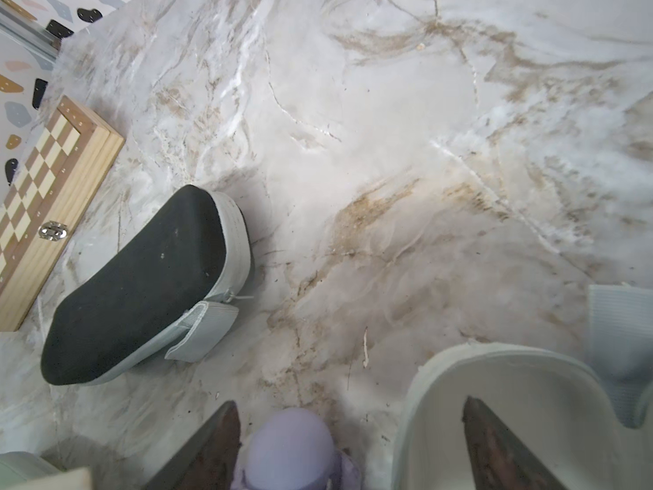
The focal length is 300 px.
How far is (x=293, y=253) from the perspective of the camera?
202 mm

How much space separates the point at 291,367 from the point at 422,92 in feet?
0.59

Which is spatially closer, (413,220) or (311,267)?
(413,220)

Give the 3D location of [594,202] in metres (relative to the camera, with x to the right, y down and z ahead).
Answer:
(0.122, -0.018, 0.124)

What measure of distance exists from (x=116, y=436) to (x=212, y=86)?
0.960ft

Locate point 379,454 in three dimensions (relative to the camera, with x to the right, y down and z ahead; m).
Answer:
(0.027, 0.097, 0.145)

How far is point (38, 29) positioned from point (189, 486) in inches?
31.67

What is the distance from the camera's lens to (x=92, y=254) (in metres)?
0.33

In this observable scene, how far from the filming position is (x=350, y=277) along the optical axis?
0.18 m

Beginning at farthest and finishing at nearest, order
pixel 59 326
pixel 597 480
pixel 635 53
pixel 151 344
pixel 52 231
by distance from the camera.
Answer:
pixel 52 231
pixel 59 326
pixel 151 344
pixel 635 53
pixel 597 480

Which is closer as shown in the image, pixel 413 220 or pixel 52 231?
pixel 413 220

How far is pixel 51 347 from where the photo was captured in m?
0.23

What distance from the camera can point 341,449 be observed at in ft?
0.51

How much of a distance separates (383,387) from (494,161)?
0.413ft

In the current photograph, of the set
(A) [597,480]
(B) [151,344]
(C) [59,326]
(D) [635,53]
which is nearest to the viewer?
(A) [597,480]

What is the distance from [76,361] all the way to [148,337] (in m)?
0.06

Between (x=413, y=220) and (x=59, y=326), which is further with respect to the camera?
(x=59, y=326)

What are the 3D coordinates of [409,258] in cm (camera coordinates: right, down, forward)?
(4.7, 0.7, 16.1)

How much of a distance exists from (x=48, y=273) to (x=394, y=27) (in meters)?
0.43

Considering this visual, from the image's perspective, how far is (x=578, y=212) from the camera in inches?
4.98

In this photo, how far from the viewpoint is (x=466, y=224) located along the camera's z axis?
0.15 meters

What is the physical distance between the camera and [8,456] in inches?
10.33

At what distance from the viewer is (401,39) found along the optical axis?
20.1 centimetres
